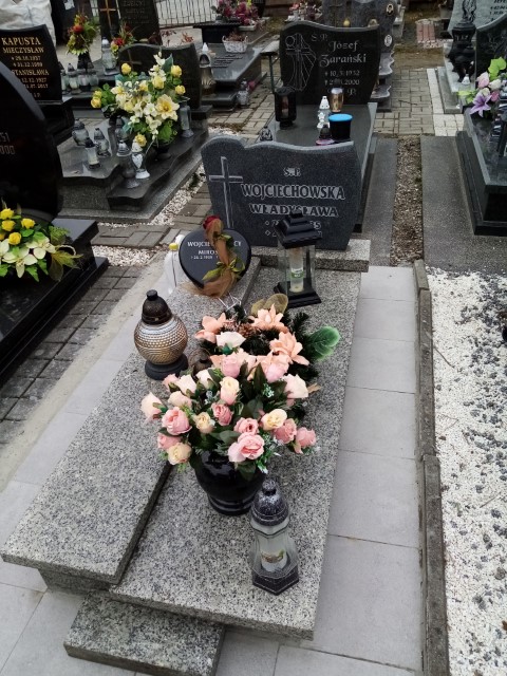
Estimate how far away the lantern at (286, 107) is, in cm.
351.1
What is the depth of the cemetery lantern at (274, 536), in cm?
107.2
